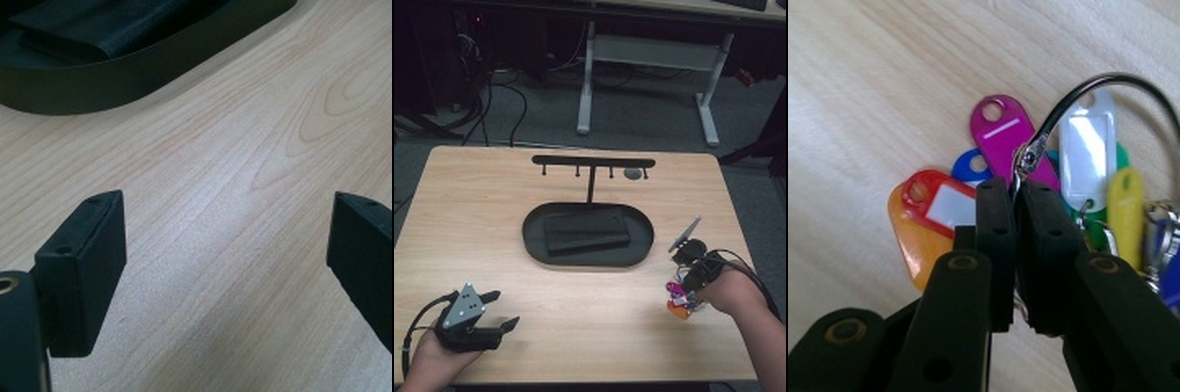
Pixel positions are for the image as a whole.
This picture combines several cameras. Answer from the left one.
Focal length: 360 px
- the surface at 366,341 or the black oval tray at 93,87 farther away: The black oval tray at 93,87.
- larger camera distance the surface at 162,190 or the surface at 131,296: The surface at 162,190.
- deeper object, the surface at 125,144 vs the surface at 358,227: The surface at 125,144.
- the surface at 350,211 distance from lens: 8.8 centimeters.
